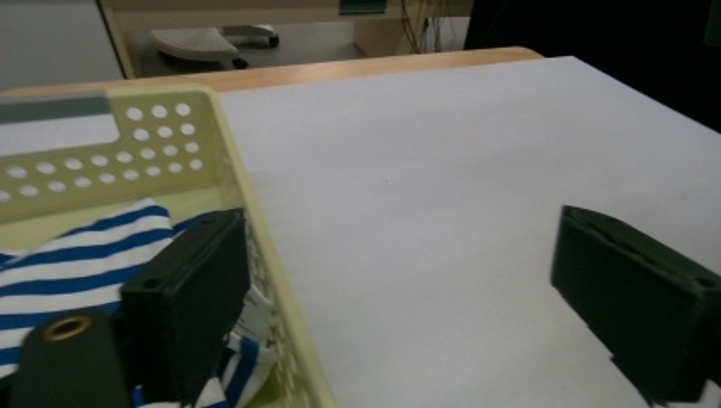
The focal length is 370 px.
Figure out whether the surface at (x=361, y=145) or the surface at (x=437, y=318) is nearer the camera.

The nearer one is the surface at (x=437, y=318).

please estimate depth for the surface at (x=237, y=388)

Estimated at 17.4cm.

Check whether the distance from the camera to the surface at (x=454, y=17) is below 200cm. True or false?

true

